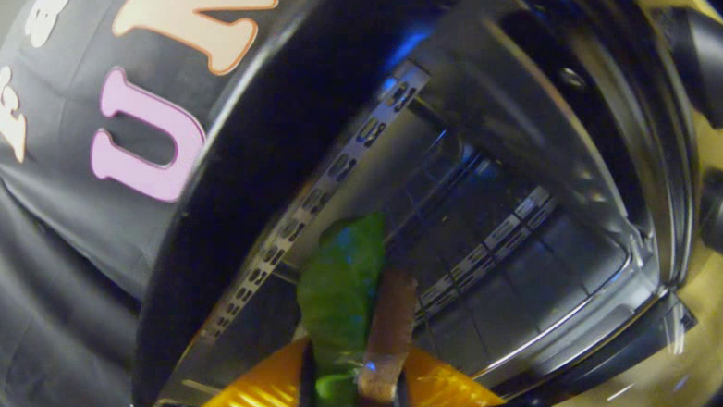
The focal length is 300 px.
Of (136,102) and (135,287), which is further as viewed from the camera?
(135,287)

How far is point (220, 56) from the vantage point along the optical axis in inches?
16.65

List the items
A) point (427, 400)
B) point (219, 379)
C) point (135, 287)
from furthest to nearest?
point (135, 287) → point (219, 379) → point (427, 400)

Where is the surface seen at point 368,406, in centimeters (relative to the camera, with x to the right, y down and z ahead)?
(0.3, 8.5, 8.7)

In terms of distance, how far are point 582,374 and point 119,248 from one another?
0.954m

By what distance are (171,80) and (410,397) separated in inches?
24.10

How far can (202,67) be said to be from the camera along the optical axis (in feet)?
1.411

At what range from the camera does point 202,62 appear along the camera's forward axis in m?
0.425

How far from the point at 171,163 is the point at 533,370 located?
26.54 inches

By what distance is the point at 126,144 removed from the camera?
1.646ft

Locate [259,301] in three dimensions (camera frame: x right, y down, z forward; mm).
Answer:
(-92, 100, 250)

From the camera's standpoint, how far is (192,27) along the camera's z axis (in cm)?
38.0

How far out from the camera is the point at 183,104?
1.533ft

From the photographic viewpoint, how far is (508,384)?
0.124 m

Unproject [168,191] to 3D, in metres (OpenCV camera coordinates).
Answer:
(-0.429, -0.035, 0.580)

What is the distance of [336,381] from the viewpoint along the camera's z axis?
0.092 meters

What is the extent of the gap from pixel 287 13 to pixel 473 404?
56.5 cm

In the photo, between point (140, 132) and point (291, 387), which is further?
point (140, 132)

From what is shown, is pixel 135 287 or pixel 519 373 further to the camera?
pixel 135 287

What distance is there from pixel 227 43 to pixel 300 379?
54.2 centimetres

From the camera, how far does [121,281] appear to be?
0.689 metres

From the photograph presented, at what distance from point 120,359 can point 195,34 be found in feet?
3.194

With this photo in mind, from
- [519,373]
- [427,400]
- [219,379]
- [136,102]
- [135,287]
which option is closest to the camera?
[427,400]
